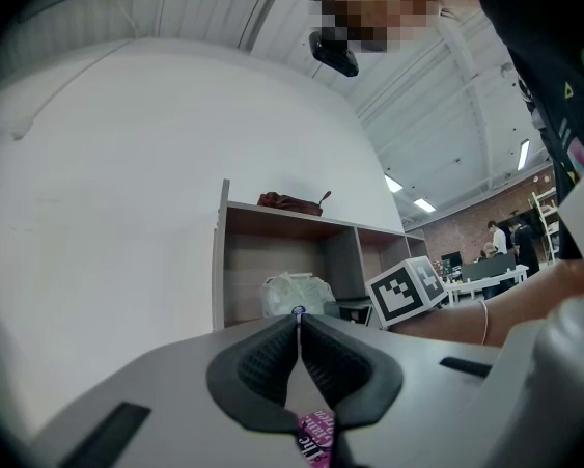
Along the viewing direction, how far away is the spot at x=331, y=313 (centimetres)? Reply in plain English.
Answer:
The spot at x=331, y=313 is at a depth of 26.2cm.
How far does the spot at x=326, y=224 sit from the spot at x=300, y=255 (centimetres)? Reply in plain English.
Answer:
In the real scene, the spot at x=300, y=255 and the spot at x=326, y=224 are separated by 13.6cm, point to point.
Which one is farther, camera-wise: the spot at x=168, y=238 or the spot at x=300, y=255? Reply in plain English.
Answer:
Between the spot at x=168, y=238 and the spot at x=300, y=255, the more distant from the lens is the spot at x=300, y=255.
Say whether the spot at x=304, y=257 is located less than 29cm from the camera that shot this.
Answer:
no
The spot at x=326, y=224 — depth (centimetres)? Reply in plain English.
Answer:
Measured from the camera, the spot at x=326, y=224 is 35.3cm away.
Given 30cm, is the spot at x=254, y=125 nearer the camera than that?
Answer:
no
